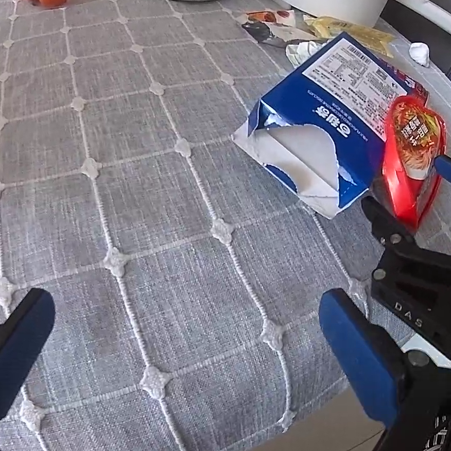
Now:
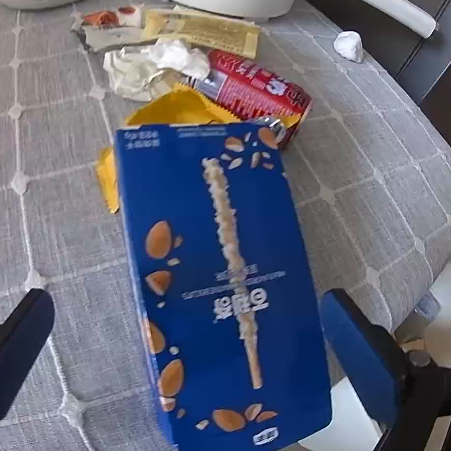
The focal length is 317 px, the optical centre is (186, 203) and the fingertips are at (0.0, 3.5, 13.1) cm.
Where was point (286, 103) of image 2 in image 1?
[417, 94]
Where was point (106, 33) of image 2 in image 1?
[279, 29]
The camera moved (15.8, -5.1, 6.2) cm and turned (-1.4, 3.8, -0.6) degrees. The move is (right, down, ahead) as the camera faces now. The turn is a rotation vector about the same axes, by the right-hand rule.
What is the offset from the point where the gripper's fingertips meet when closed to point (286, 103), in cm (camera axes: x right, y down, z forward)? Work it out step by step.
In image 1: (417, 94)
Lens distortion: too large to triangulate
Depth ≈ 20.2 cm
Right of the camera ≈ 6.9 cm
Down from the camera ≈ -6.8 cm
Offset = (right, down, depth) - fingertips = (6.9, -6.8, 20.2) - (0.0, 3.5, 13.1) = (6.9, -10.3, 7.1) cm
If I closed now, would that point be between the fingertips? no
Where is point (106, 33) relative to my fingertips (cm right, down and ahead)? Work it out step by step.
In image 1: (279, 29)
Lens distortion: too large to triangulate
Depth ≈ 24.2 cm
Right of the camera ≈ -7.0 cm
Down from the camera ≈ -14.8 cm
Offset = (right, down, depth) - fingertips = (-7.0, -14.8, 24.2) - (0.0, 3.5, 13.1) = (-7.0, -18.3, 11.1) cm
If I closed now, would that point be between the fingertips? no
